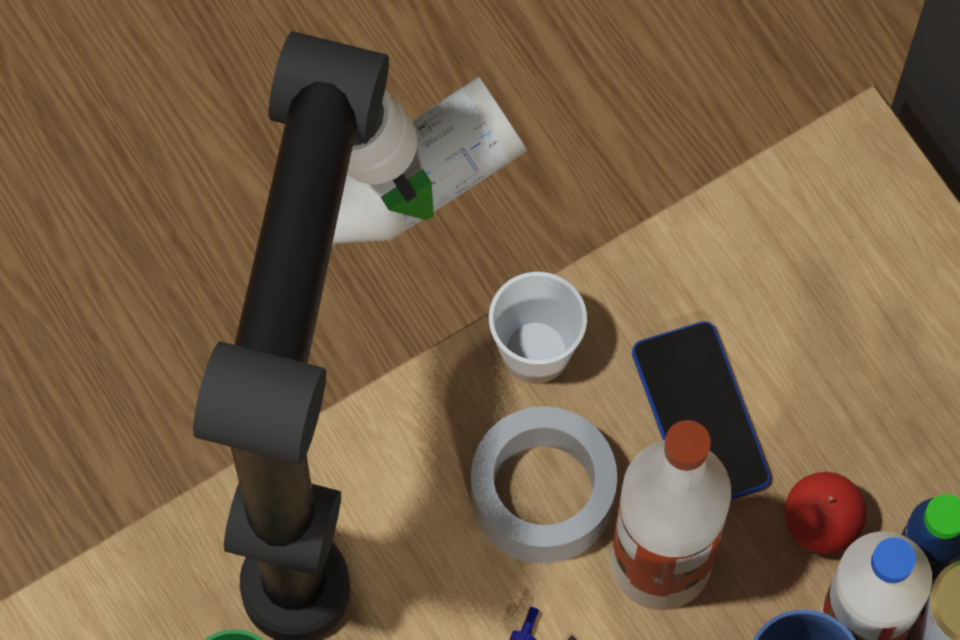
Q: How much distance separates the camera from the point at (580, 317), in m?
A: 2.4 meters.
Q: how far between the bottle at pixel (936, 531) and the cup at pixel (537, 325)
Answer in m.
A: 0.4 meters.
Q: Depth estimate for the phone at pixel (704, 396), please. Answer in m.
A: 2.4 meters.
Q: Which is at less depth: the point at (134, 328) or the cup at pixel (537, 325)?
A: The cup at pixel (537, 325).
Q: How much distance lies between the point at (580, 317) and the point at (134, 328), point to point, in m?
A: 1.0 meters.
Q: Can you tell how far the bottle at pixel (936, 531) is from the camera, in m?
A: 2.3 meters.
